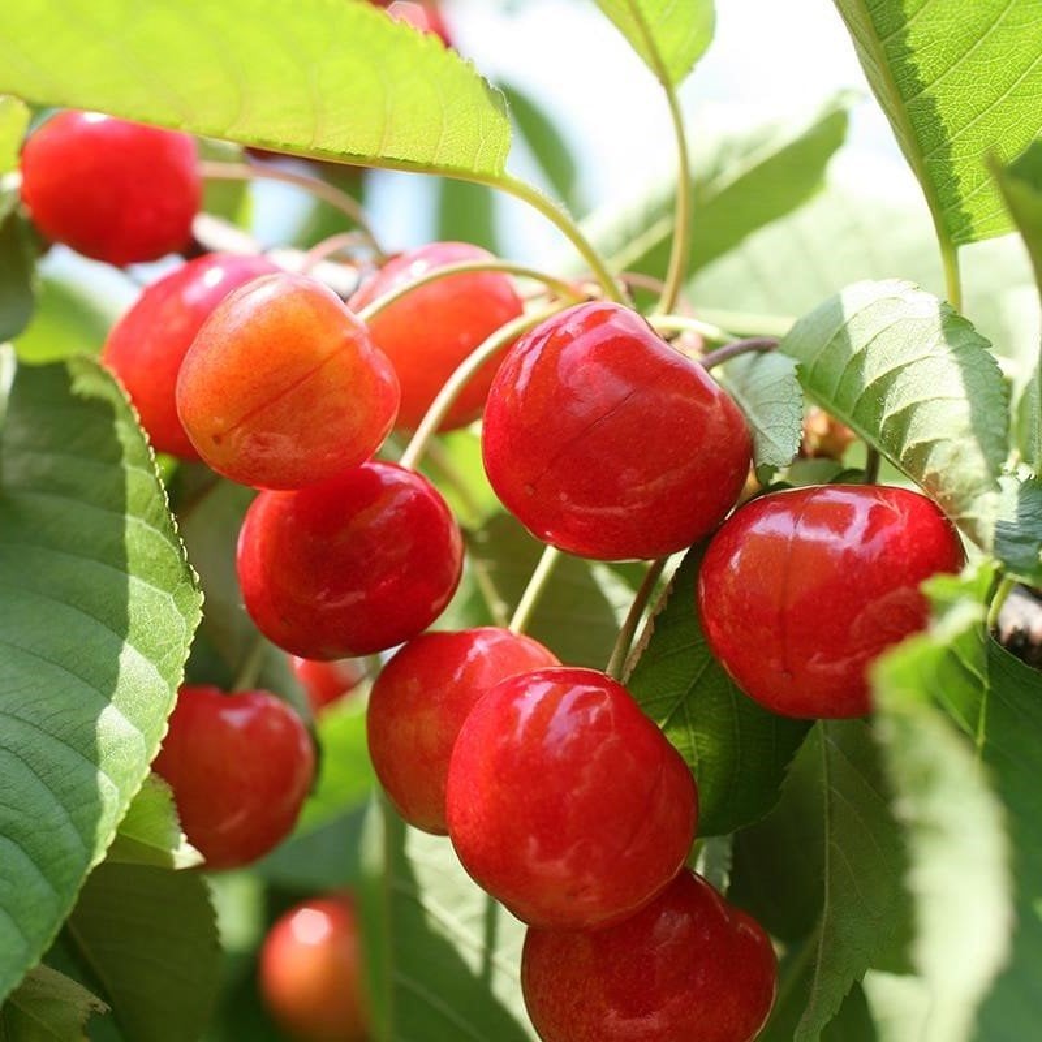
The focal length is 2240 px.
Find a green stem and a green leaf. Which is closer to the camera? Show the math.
Green stem: at (463, 268), depth ≈ 23.4 cm
Green leaf: at (710, 714), depth ≈ 21.1 cm
Comparison: 21.1 < 23.4
Closer: green leaf
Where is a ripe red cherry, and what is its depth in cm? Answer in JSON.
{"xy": [612, 438], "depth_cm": 19.8}
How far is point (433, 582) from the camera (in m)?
0.216
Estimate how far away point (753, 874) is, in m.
0.247
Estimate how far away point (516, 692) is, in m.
0.197
